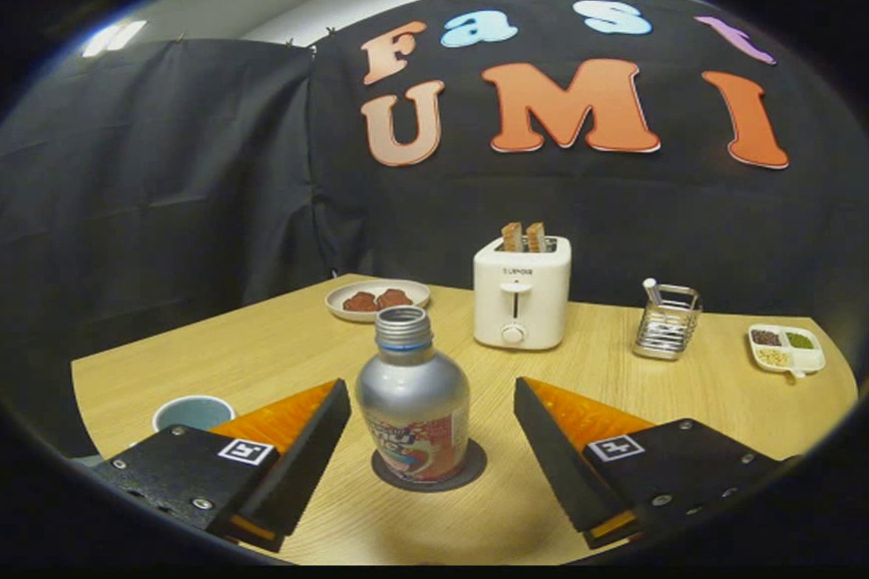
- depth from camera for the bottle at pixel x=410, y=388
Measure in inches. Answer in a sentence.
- The camera sees the bottle at pixel x=410, y=388 at a depth of 6.5 inches.
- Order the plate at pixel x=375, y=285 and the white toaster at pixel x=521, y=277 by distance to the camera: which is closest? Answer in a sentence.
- Comparing the plate at pixel x=375, y=285 with the white toaster at pixel x=521, y=277, the nearer to the camera is the white toaster.
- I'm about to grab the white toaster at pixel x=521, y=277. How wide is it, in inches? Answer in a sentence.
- The true width of the white toaster at pixel x=521, y=277 is 4.6 inches.
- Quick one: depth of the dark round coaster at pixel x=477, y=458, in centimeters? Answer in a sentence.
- Measured from the camera, the dark round coaster at pixel x=477, y=458 is 22.7 centimeters away.
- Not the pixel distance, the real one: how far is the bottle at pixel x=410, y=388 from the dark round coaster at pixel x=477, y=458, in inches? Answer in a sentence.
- A string stretched from the bottle at pixel x=410, y=388 to the dark round coaster at pixel x=477, y=458 would measure 5.2 inches.
